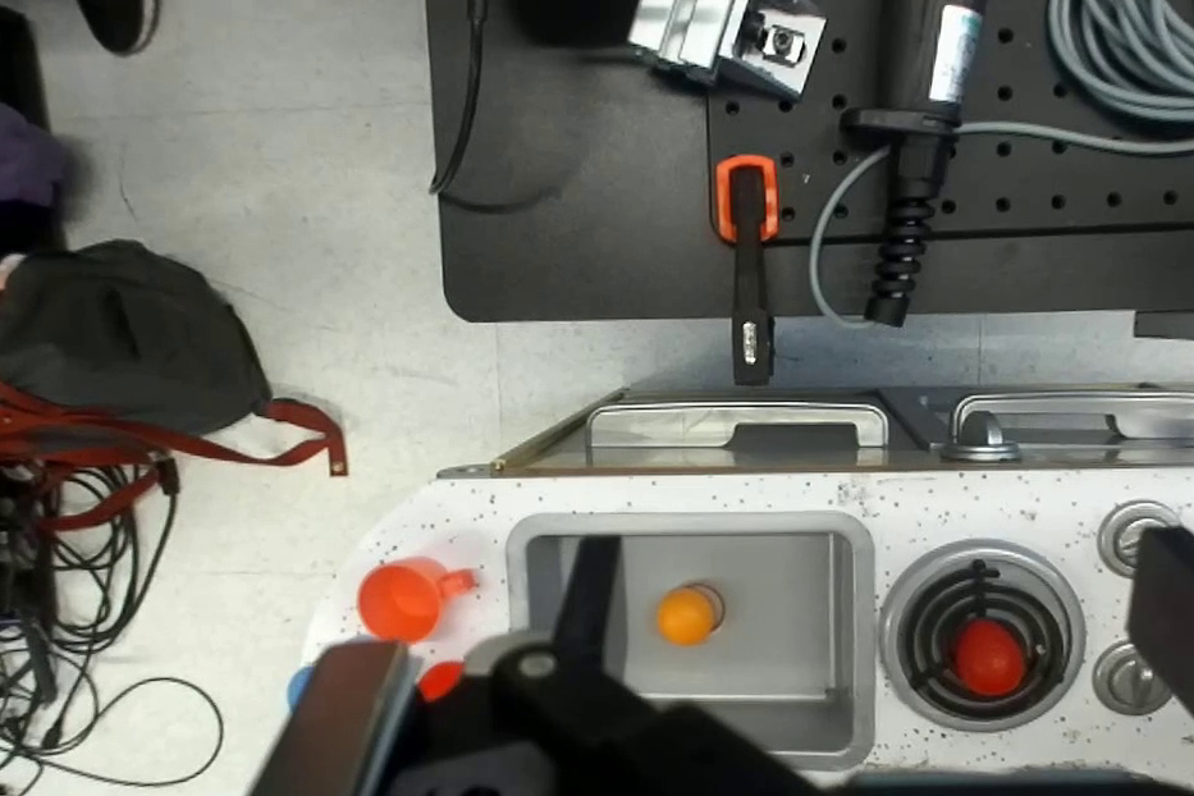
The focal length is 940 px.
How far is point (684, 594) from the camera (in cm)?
69.3
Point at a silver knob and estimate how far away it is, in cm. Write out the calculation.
Pixel: (1135, 692)
Opposite edges: (1102, 655), (1150, 712)
Size in pixels = √((1150 - 1102)² + (712 - 655)²) = 75 px
Actual size ≈ 5.5 cm
Depth = focal length × actual size / size in pixels = 940 × 5.5 / 75 = 68.9 cm
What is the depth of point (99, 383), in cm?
102.5
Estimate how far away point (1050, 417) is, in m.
0.741
